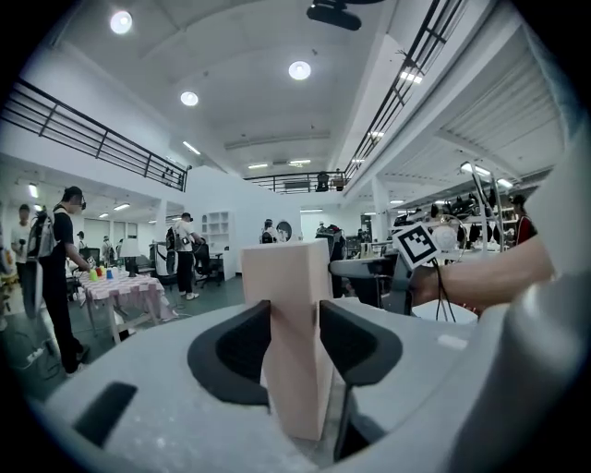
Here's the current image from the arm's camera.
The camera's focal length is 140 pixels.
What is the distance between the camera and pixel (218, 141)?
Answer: 5.63 m
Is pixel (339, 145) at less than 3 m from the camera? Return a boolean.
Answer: false
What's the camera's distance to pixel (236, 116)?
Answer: 4.29 m
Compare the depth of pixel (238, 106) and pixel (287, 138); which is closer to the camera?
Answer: pixel (238, 106)
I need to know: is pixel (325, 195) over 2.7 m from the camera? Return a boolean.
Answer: true
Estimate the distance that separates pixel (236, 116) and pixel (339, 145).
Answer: 4.41 m
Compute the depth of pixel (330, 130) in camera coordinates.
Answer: 5.48 m
